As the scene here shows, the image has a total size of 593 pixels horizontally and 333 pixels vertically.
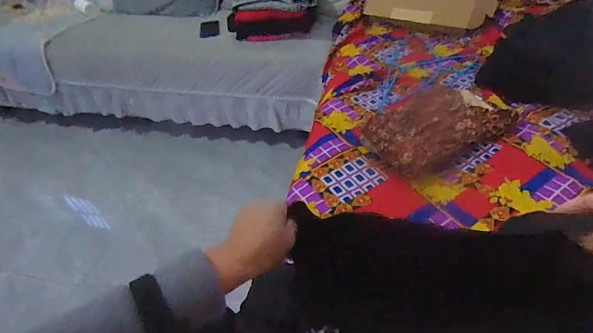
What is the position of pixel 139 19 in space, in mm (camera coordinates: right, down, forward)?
(-630, -594, 1407)

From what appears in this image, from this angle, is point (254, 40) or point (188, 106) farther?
point (188, 106)

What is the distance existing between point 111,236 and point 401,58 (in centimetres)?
113.7

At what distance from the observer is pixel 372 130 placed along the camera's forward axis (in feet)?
2.378

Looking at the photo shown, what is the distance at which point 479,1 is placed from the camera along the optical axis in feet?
3.629

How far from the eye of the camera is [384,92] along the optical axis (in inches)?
36.90

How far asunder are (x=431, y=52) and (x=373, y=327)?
0.889m

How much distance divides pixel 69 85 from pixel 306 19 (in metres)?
1.074

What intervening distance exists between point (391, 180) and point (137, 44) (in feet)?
3.907

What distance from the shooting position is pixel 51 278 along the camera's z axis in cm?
109.7

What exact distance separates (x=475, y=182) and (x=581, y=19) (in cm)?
59.8

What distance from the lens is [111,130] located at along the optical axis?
5.421ft

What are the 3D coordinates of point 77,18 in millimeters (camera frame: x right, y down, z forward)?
(-915, -619, 1469)

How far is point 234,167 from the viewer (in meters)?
1.385

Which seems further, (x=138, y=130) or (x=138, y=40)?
(x=138, y=130)

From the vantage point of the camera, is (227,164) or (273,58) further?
(227,164)

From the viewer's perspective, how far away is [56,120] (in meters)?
1.785

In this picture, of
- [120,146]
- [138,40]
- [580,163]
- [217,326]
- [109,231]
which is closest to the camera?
[217,326]

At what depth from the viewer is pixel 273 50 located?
1.250 meters

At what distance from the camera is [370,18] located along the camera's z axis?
4.124ft

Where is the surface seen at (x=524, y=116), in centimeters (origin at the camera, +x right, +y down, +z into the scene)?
(55.3, -12.2, 81.9)

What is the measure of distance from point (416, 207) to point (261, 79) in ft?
2.745

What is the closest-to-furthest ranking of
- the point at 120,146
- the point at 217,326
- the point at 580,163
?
the point at 217,326 < the point at 580,163 < the point at 120,146
